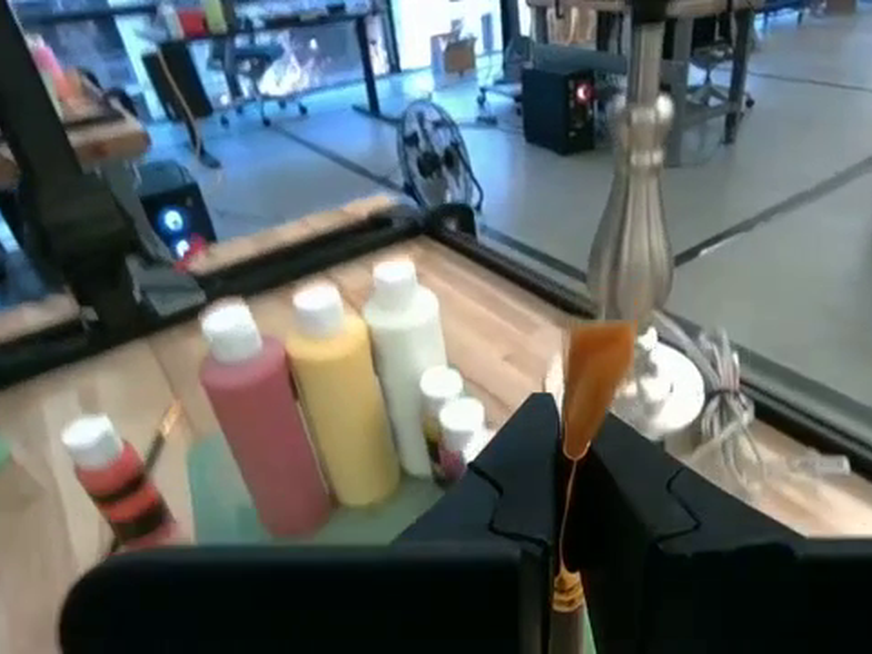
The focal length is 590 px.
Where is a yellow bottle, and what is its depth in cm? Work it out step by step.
Pixel: (329, 351)
Endpoints: (302, 404), (378, 385)
Size in the image = √((378 - 302)² + (404 - 385)²) = 78 px
True size ≈ 4.7 cm
Distance from the camera = focal length × true size / size in the image = 590 × 4.7 / 78 = 35.6 cm
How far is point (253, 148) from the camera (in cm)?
422.9
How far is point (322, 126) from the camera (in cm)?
460.7
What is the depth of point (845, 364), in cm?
189.8
